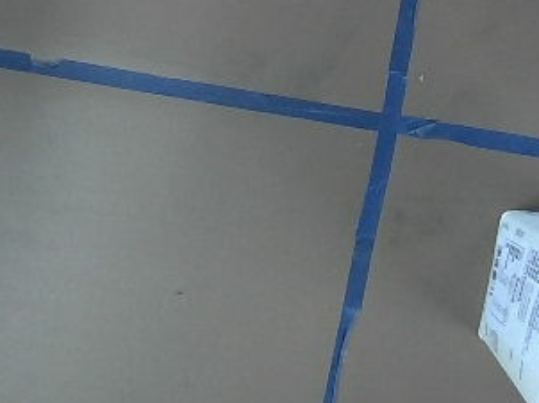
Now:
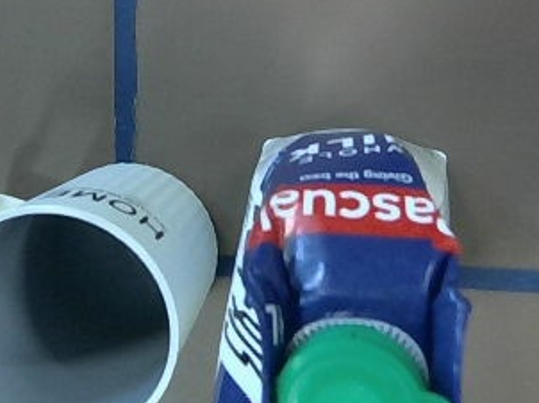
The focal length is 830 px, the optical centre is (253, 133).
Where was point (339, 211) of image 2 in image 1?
moved
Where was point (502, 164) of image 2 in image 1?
[239, 3]
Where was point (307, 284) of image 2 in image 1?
moved
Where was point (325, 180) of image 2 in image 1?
moved
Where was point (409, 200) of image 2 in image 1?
moved
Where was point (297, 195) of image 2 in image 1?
moved
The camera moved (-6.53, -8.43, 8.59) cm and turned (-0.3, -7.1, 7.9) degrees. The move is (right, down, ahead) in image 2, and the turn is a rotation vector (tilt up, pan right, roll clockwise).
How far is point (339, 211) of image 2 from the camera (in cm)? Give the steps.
In image 1: it moved, so can't triangulate
Depth ≈ 19.0 cm
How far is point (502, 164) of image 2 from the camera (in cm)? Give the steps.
In image 1: (239, 3)
Lens distortion: small
Corrected for the turn = (239, 3) rotated by (0.3, 7.1, -7.9) degrees = (324, -6)
Parallax in x = 324 − 502 = -178 px
Pixels from centre = 324 − 253 = 71 px
Depth = (focal length × move right − pixels from centre × move ahead) / parallax = (830 × (-6.53) − 71 × 8.59) / (-178) = (-5419.9 − 609.89) / (-178) = -6029.79 / (-178) = 33.9 cm
